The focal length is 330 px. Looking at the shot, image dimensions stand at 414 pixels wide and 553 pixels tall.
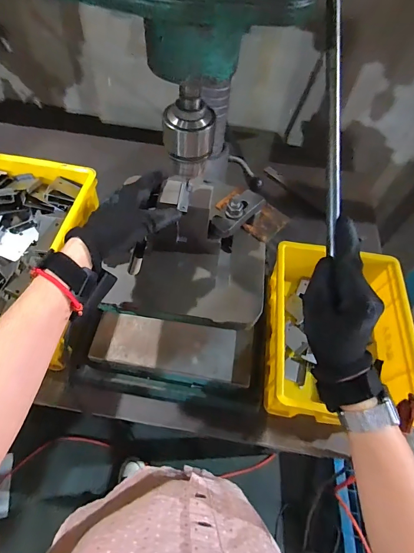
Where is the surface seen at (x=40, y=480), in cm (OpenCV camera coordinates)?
(-58.2, 70.7, 119.4)

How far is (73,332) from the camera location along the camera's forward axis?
2.239ft

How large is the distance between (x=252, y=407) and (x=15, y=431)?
1.432 ft

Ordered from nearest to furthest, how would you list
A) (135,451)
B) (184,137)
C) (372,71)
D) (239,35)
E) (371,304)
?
(239,35)
(371,304)
(184,137)
(372,71)
(135,451)

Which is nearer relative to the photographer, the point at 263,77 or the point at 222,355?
the point at 222,355

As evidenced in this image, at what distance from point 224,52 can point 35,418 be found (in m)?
1.331

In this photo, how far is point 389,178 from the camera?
4.734 ft

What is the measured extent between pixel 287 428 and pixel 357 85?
112.6cm

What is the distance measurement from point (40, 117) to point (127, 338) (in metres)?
1.247

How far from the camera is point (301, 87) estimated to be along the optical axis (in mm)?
1106

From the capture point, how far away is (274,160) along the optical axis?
4.341 ft

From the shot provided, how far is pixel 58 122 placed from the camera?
4.631 feet

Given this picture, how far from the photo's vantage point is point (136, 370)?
2.071ft

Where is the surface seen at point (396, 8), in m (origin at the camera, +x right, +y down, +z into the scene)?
(0.542, -0.769, 0.899)

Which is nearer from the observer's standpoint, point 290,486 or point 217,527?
point 217,527

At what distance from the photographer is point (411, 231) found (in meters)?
1.272

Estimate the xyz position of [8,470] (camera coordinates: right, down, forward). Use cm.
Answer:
(-70.6, 68.5, 120.7)

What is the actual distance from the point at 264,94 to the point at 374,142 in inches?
19.37

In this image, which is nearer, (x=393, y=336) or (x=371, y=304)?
(x=371, y=304)

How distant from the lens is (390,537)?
0.322 metres

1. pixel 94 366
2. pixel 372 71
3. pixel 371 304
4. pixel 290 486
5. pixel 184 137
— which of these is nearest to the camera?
pixel 371 304

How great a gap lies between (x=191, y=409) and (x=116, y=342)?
195 mm

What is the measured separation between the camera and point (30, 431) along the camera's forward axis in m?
1.192
